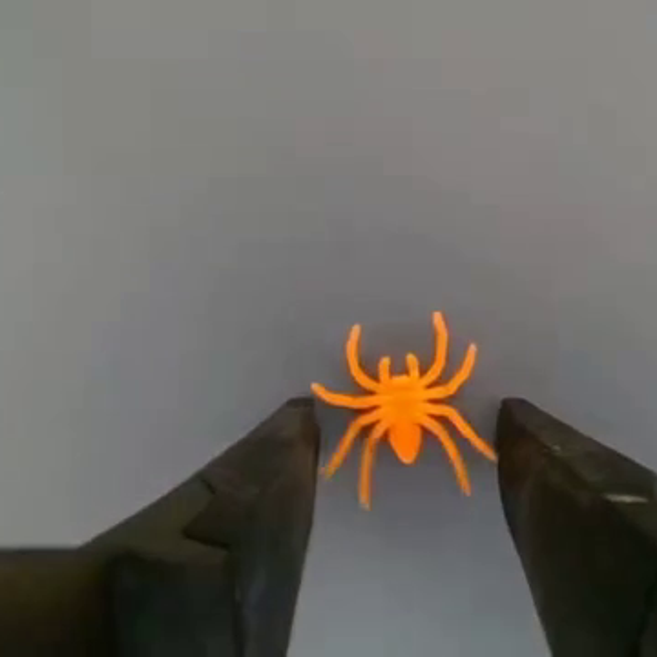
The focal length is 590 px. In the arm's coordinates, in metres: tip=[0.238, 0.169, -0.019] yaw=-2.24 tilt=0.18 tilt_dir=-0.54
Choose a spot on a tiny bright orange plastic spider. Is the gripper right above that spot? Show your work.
Tiny bright orange plastic spider: at (402, 406)
Spot straight below the gripper: (409, 428)
Offset right in the image ≈ -0.002 m
Offset up in the image ≈ 0.007 m
Image right, in the arm's axes = (cos(yaw), sin(yaw)) = (cos(-2.24), sin(-2.24)) = (-0.620, -0.784)
Image up, in the arm's axes = (-sin(yaw), cos(yaw)) = (0.784, -0.620)
Move = offset right × image right + offset up × image up = -0.002 × (-0.620, -0.784) + 0.007 × (0.784, -0.620) = (0.007, -0.003) m
Target = tip + move = (0.238, 0.169) + (0.007, -0.003) = (0.245, 0.166) m
Length of the move = √(0.007² + (-0.003)²) = 0.008 m
Lined up (within 0.02 m)? 0.008 < 0.02, so yes
